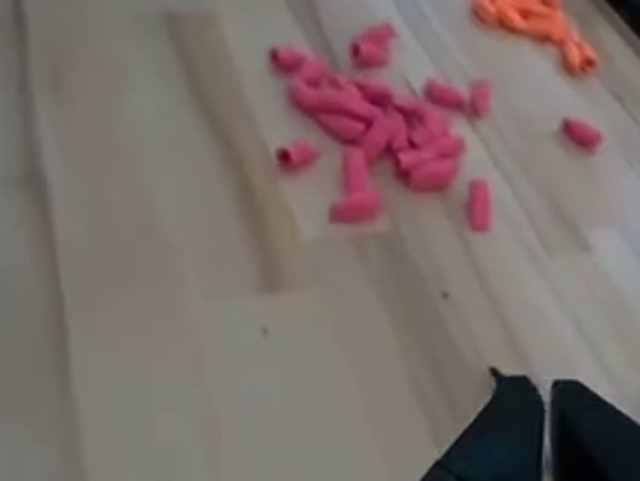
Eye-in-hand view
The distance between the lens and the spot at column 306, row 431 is 258 mm.
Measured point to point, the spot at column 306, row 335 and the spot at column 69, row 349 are 81 mm apart.
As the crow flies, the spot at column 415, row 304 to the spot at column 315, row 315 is 42 mm.
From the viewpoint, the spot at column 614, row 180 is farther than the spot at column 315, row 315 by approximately 88 mm.
